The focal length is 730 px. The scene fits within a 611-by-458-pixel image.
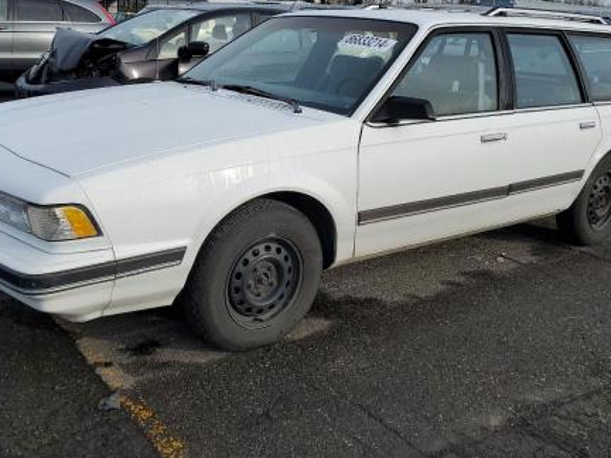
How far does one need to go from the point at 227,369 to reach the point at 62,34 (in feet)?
20.0

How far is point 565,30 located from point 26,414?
4063mm

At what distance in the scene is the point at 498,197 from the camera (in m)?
4.39

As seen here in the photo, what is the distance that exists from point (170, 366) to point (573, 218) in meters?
3.23

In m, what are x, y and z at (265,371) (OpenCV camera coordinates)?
(-0.18, 0.63, 3.30)

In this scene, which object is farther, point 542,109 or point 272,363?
point 542,109

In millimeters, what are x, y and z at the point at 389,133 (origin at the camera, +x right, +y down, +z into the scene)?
(425, -483, 3680)

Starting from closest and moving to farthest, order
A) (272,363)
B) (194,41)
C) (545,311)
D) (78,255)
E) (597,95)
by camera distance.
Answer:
(78,255)
(272,363)
(545,311)
(597,95)
(194,41)

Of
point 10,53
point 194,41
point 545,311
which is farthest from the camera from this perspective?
point 10,53

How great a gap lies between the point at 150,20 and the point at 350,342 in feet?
19.9

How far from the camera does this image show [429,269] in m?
4.74

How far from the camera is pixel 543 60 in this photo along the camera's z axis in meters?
4.73

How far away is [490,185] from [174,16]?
17.2ft

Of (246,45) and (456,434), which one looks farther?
(246,45)

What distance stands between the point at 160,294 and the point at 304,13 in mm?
2406

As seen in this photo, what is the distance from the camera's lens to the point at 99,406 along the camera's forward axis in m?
2.92

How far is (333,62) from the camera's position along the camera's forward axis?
13.3 ft

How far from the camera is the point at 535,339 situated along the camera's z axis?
12.6ft

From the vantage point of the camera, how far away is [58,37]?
26.6 feet

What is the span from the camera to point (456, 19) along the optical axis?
4.20m

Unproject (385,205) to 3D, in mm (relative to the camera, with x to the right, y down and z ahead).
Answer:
(408, -121, 3744)

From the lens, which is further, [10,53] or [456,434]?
[10,53]

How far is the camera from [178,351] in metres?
3.41
